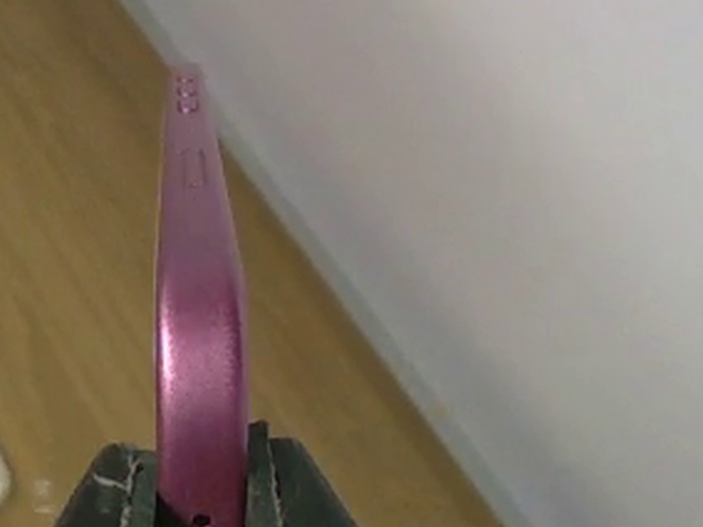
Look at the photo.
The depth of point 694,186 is 53.5 centimeters.
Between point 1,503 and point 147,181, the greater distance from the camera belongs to point 147,181.
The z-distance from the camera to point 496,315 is 64.8 centimeters.
